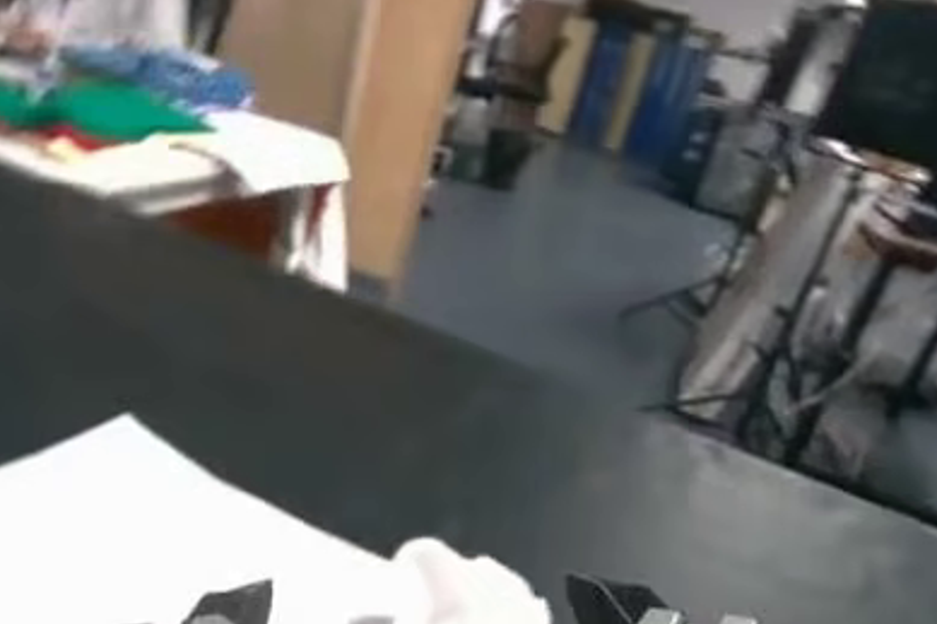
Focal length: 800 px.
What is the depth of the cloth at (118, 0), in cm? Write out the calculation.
Actual size ≈ 41.7 cm
Edges: (15, 0), (186, 0)
Size in pixels = 186 - 15 = 171 px
Distance = focal length * actual size / size in pixels = 800 * 41.7 / 171 = 195.1 cm
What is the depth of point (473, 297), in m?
3.241
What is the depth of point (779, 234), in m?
2.418
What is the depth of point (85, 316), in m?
0.581
